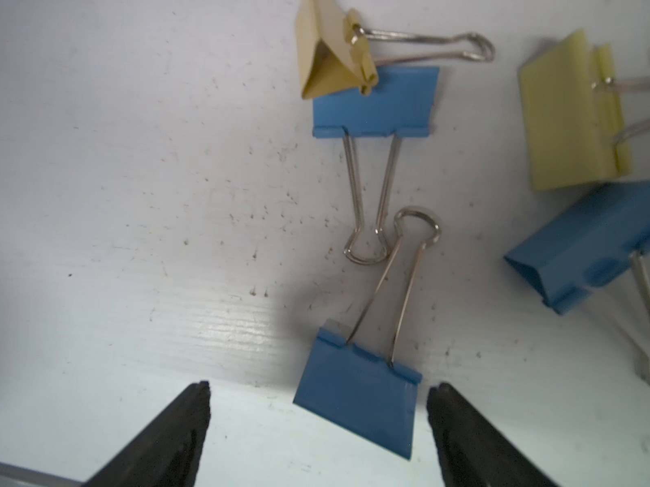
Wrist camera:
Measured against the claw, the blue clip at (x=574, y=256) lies right.
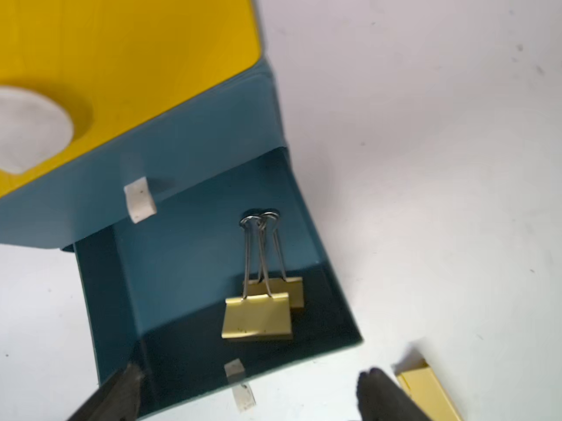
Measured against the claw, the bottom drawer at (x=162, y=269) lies left.
